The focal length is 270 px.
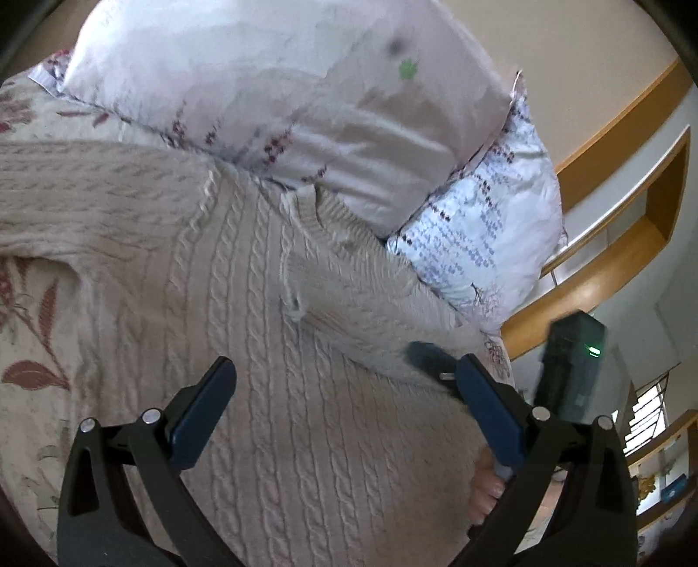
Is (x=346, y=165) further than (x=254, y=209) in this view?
Yes

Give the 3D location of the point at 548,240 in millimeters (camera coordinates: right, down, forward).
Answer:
(442, -97, 462)

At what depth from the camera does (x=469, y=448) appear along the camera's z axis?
268mm

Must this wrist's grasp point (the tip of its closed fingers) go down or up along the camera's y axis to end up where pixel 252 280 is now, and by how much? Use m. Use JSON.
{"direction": "up", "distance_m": 0.038}

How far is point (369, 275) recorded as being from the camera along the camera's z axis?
1.036ft

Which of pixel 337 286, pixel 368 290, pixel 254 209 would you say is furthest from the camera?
pixel 368 290

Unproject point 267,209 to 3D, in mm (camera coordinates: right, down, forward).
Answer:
(-77, -73, 244)

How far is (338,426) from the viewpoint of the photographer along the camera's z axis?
16.9cm

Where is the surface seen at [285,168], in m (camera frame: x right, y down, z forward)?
(-0.064, -0.120, 0.252)

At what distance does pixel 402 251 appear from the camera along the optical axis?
38.0 cm

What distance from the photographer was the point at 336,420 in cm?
17.1

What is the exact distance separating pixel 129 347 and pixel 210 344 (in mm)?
50

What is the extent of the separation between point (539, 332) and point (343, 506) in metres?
1.78

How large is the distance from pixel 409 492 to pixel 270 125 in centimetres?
34.3

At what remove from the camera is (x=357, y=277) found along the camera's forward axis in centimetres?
29.5

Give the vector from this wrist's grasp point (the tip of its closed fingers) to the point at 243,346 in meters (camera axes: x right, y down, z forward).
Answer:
(-0.064, 0.003, 0.025)

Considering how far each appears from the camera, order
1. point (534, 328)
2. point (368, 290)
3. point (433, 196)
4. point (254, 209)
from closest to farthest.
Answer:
point (254, 209) < point (368, 290) < point (433, 196) < point (534, 328)

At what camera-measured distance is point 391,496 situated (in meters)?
0.16

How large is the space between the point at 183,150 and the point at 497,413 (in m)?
0.29

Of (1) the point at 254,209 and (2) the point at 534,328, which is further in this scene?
(2) the point at 534,328

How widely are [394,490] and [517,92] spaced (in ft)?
1.89

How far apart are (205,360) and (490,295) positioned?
472mm

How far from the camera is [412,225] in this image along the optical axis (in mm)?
384

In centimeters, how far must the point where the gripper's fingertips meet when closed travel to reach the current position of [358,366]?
9.5

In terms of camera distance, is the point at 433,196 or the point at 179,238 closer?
the point at 179,238

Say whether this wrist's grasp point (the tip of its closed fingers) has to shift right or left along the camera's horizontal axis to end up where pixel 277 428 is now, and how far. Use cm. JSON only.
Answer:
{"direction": "left", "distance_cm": 4.1}

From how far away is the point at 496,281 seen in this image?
43.8 cm
